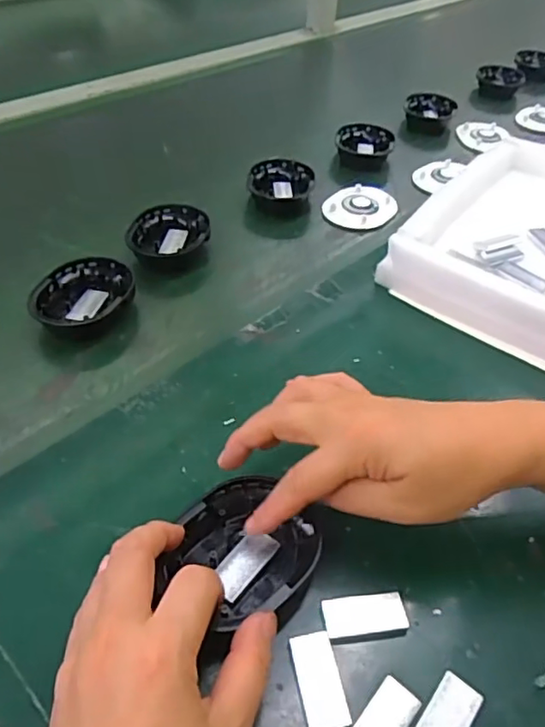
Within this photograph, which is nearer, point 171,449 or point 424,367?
point 171,449

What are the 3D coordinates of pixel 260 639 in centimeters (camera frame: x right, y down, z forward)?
(-0.5, 12.5, 26.1)

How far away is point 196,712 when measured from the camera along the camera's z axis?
0.730 feet

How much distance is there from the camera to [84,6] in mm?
1170

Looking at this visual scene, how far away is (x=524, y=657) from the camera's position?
0.292 meters

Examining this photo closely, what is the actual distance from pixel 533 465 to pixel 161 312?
317 millimetres

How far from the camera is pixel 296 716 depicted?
27.0 cm

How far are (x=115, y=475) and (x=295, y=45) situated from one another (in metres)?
0.905

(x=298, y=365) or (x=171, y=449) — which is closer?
(x=171, y=449)

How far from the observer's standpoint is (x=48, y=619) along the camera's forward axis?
11.79 inches

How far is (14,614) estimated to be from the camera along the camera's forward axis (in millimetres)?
300

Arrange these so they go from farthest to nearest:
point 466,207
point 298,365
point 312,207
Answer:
point 312,207 > point 466,207 > point 298,365

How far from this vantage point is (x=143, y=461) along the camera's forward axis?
37.1 centimetres

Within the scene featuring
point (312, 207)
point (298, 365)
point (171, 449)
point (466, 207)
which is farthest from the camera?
point (312, 207)

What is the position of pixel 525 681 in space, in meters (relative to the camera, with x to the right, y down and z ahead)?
(0.124, 0.156, 0.283)

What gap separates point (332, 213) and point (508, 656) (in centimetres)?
44.4

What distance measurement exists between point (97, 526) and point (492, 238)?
420mm

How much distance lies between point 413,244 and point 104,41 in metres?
1.017

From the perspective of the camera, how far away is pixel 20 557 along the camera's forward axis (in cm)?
32.1

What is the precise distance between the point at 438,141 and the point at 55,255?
51.6 cm

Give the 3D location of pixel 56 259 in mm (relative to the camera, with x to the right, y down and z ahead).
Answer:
(-205, -99, 550)

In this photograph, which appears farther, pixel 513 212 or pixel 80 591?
pixel 513 212

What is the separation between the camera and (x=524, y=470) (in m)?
0.280
